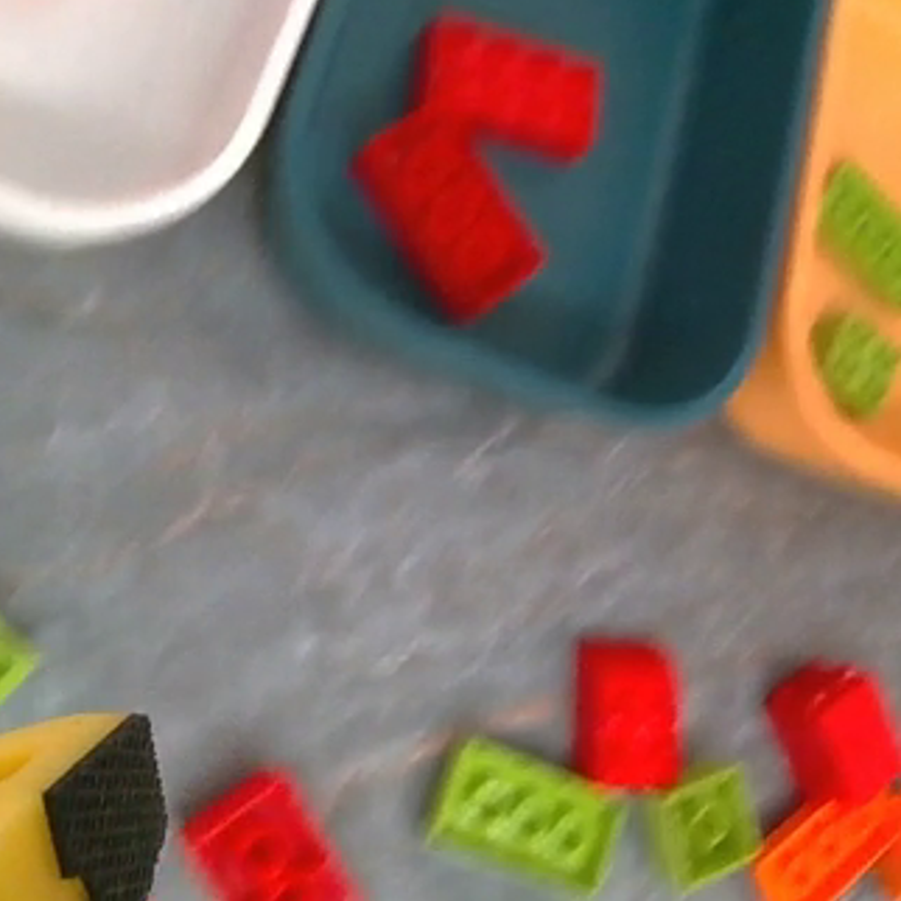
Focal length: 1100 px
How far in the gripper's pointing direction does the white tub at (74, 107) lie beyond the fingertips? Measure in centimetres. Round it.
About 25 cm, forward only.
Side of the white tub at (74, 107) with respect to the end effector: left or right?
Left!
